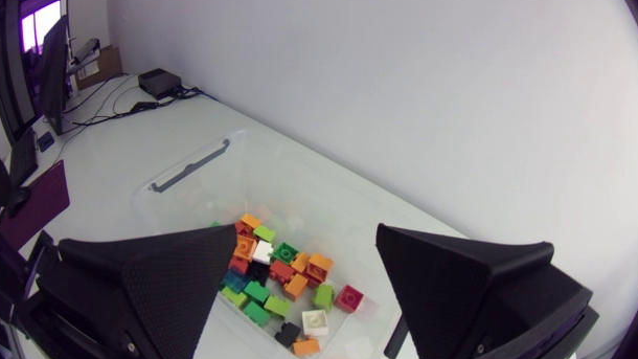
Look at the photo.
What distance separates pixel (481, 137) from the camera? (Unit: cm) Number only.
35.9
What distance separates pixel (217, 193) from the camera? (Unit: cm) Number only.
31.1
What distance separates pixel (254, 308) from the camera? (Unit: cm) Number only.
27.0
What distance separates pixel (506, 183) from the camera? (Unit: cm) Number only.
36.4
What distance separates pixel (243, 279) from the camera? (Unit: cm) Number only.
29.4
What distance separates pixel (391, 113) from the camera? (Unit: cm) Number only.
44.4
how far is pixel (391, 113) from pixel (506, 183) in real life
(Unit: cm) Number only.
28.0
